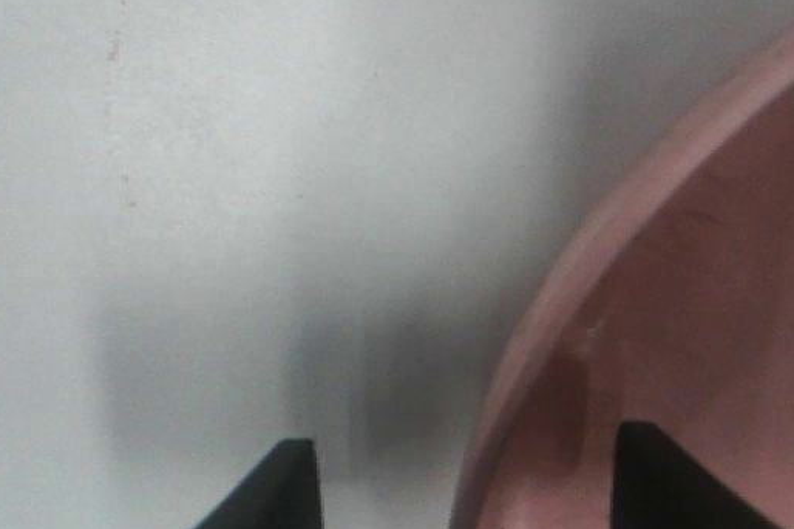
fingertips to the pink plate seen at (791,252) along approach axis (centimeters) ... 1
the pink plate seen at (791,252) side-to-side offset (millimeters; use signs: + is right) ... +52
